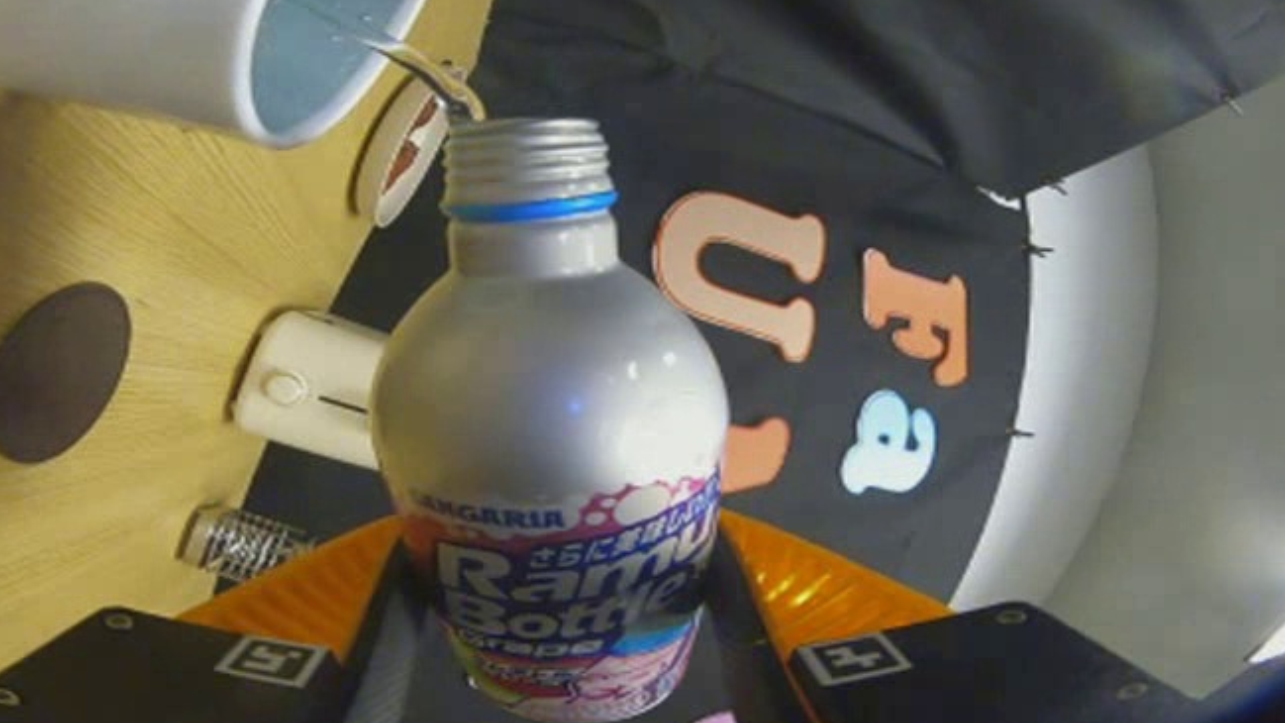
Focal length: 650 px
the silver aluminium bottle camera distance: 93 millimetres.
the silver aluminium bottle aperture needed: 59 millimetres.
